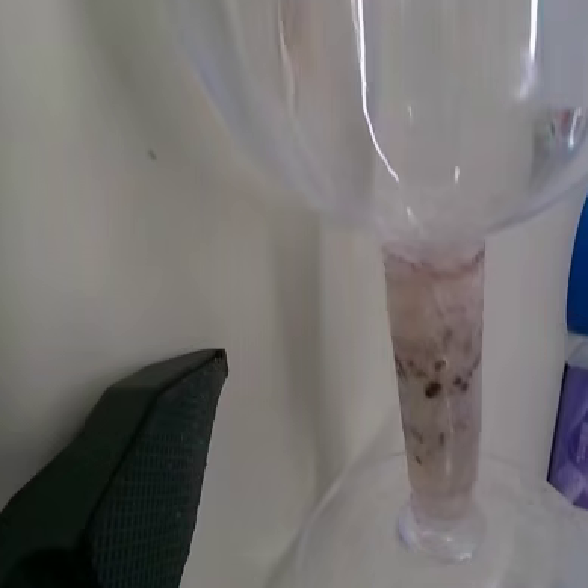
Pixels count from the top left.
Question: For a two-finger grasp, how wide is the thin stem at (436,357), in millimetres?
Answer: 14

Question: Checking: how far is the thin stem at (436,357) from my camera right now, in millimetres?
Answer: 97

